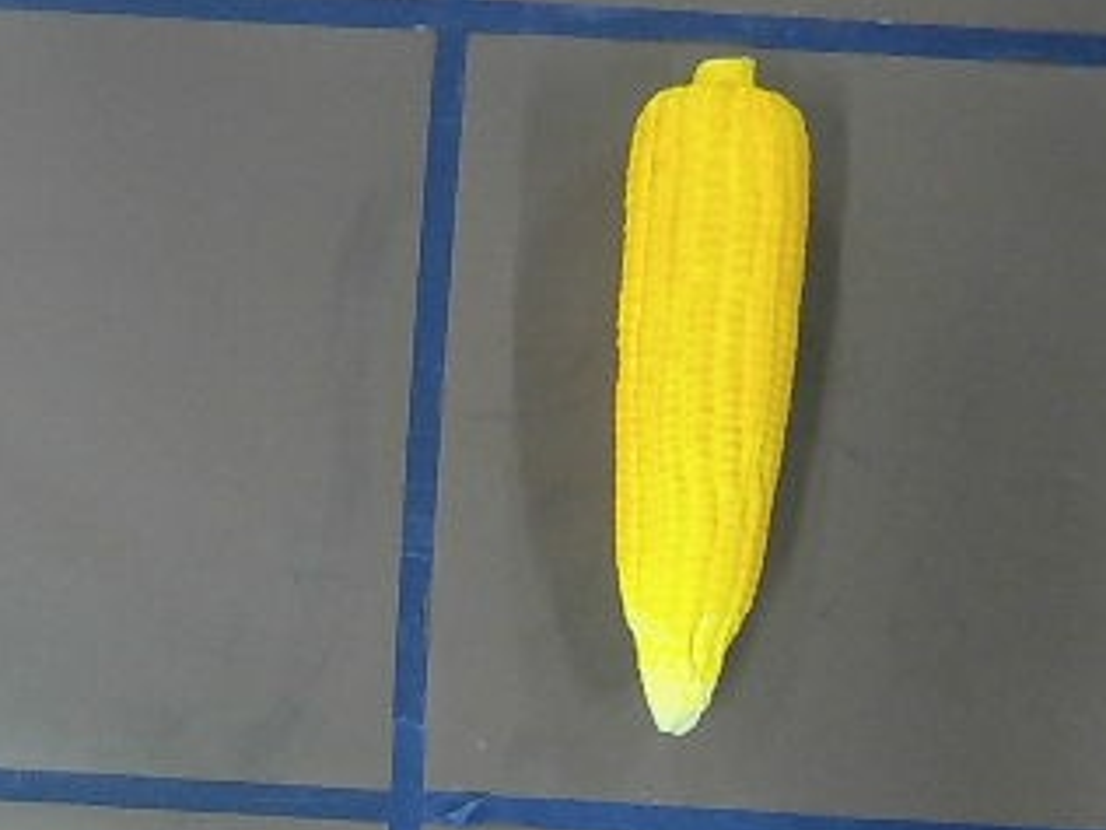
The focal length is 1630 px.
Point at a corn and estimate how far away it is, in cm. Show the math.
Position in the image: (722, 159)
Endpoints: (685, 734), (726, 59)
Apparent span = sqrt((726 - 685)^2 + (734 - 59)^2) = 676 px
True span ≈ 19.0 cm
Distance = focal length * true span / apparent span = 1630 * 19.0 / 676 = 45.8 cm
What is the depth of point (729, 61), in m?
0.456
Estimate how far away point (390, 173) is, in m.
0.489
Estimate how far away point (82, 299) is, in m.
0.491
